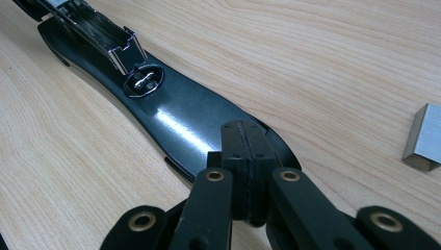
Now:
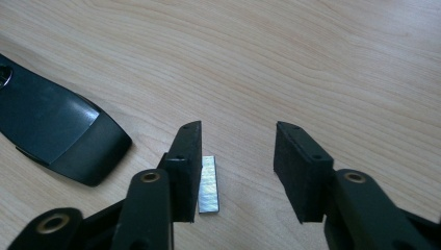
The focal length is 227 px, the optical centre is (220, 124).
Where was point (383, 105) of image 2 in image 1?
out of view
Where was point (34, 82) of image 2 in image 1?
[184, 84]
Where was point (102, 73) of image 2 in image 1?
[247, 78]
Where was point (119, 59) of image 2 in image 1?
[265, 63]
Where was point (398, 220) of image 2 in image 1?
on the gripper
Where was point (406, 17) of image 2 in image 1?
out of view
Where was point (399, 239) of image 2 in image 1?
on the gripper
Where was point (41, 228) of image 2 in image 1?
on the gripper
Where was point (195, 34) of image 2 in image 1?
[355, 37]
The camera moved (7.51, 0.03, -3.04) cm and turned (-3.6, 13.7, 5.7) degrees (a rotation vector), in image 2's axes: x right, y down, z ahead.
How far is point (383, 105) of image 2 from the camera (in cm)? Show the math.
Match in image 1: out of view, so can't triangulate
Depth by eye: about 18.5 cm
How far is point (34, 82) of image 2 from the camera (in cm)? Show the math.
Match in image 1: (184, 84)
Lens distortion: small
Corrected for the turn = (184, 84) rotated by (3.6, -13.7, -5.7) degrees = (119, 73)
Parallax in x = 119 - 34 = 85 px
Pixels from centre = 119 - 220 = -101 px
Depth = (focal length * move right - pixels from centre * move ahead) / parallax = (227 * 7.51 - (-101) * (-3.04)) / 85 = (1704.77 - 307.04) / 85 = 1397.73 / 85 = 16.4 cm
